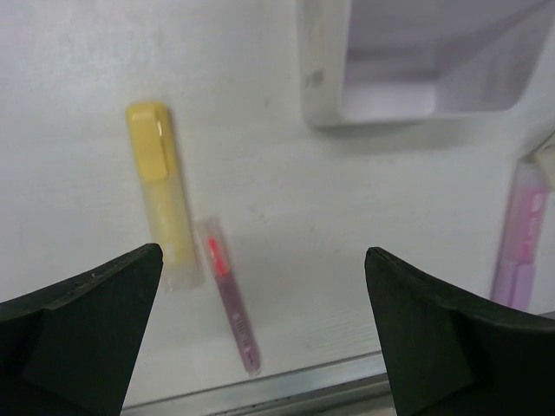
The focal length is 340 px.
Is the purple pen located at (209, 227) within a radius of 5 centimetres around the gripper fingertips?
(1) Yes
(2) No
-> 2
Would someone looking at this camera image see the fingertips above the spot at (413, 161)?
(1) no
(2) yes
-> 1
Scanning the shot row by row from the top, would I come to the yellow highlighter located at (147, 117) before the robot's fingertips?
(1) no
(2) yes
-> 2
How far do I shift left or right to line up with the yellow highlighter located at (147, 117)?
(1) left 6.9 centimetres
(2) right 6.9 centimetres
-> 1
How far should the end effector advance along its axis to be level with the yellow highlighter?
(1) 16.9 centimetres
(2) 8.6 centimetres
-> 2
